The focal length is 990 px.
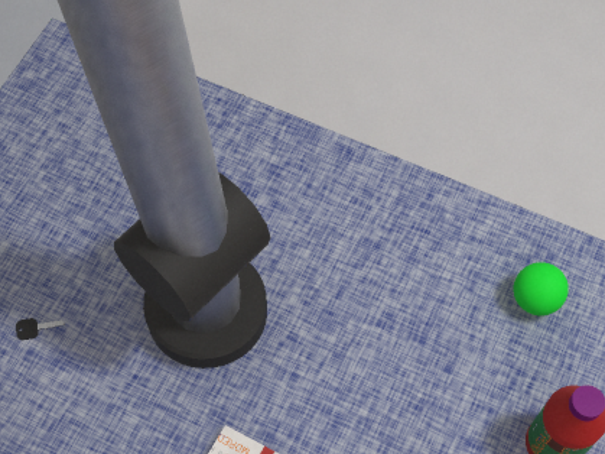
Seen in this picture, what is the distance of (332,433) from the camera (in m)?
1.001

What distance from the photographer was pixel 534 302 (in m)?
1.026

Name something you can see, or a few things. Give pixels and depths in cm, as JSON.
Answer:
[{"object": "ball", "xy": [540, 288], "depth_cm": 102.1}]

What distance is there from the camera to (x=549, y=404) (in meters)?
0.917

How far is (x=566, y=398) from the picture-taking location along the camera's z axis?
901mm
